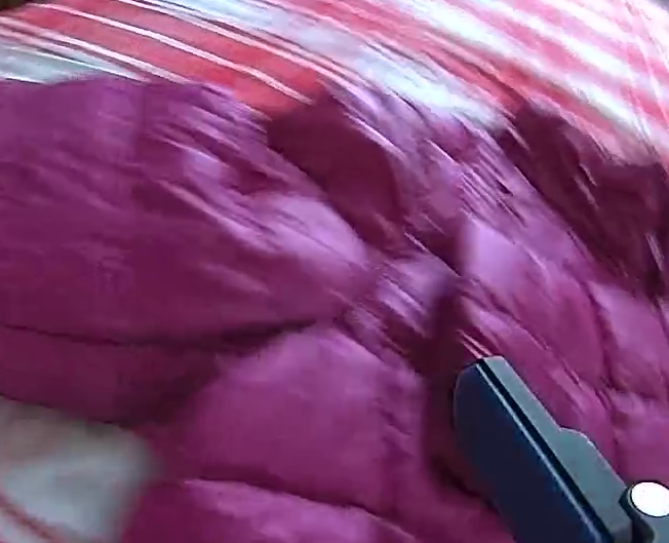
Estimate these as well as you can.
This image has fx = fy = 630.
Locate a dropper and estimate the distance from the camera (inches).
Can't see any dropper.
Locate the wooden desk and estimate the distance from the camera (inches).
Not in the image.
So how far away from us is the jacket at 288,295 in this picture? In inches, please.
Roughly 8.3 in.
